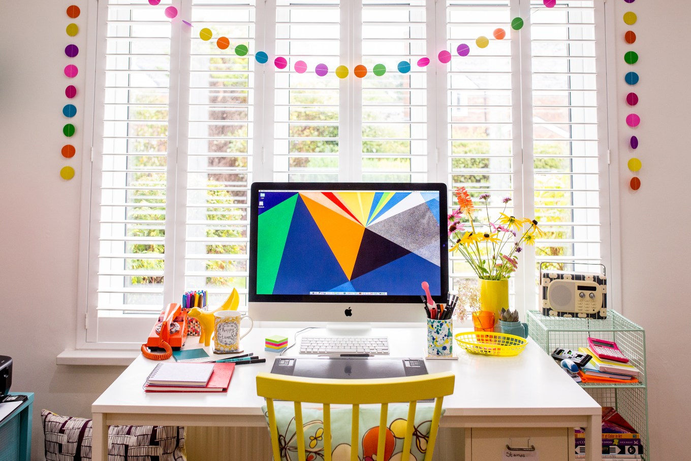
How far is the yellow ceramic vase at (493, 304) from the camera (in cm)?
152.2
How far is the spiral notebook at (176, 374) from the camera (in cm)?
111.8
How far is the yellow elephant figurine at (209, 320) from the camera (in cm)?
143.4
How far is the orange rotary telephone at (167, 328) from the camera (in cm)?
136.6
